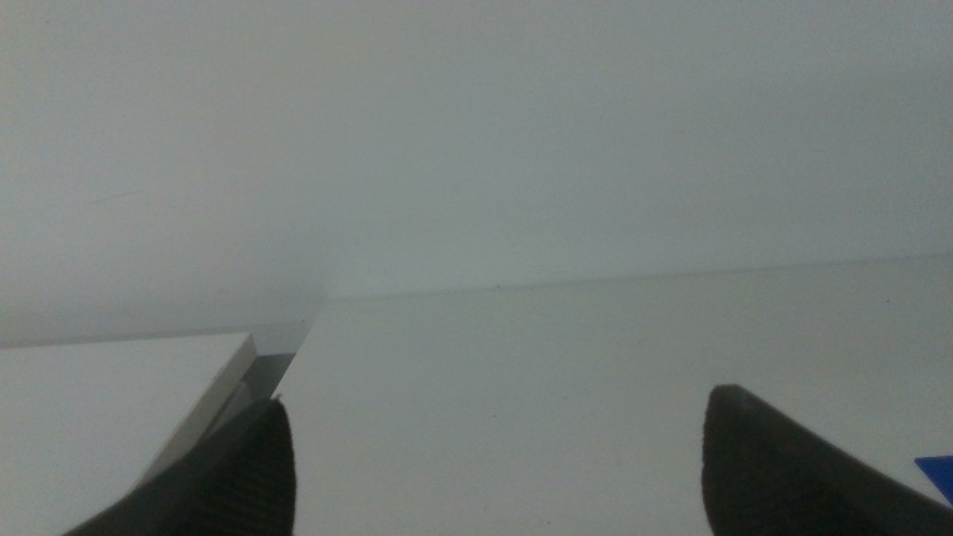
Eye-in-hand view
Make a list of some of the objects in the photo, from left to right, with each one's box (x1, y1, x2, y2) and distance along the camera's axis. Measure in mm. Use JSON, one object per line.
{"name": "white cabinet", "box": [0, 334, 256, 536], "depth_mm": 506}
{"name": "white cabinet", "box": [277, 256, 953, 536], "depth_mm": 460}

